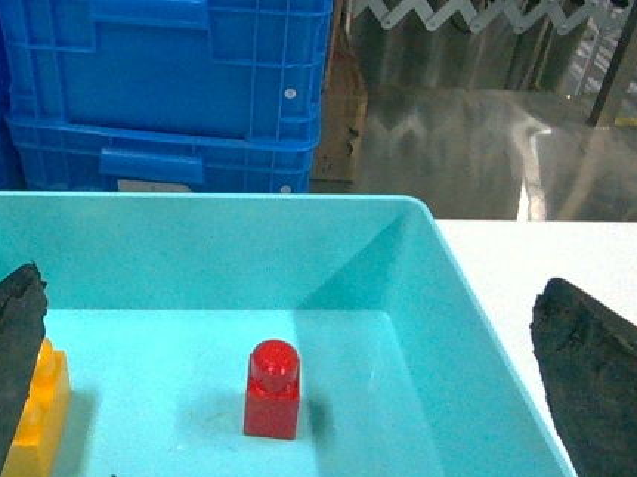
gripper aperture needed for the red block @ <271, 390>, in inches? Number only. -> 1
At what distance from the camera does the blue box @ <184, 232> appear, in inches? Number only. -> 16
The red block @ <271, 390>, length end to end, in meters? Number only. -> 0.06
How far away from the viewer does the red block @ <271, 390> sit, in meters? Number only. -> 0.34
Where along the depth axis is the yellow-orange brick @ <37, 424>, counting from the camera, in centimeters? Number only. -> 31
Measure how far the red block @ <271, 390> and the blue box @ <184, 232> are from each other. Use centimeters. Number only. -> 12
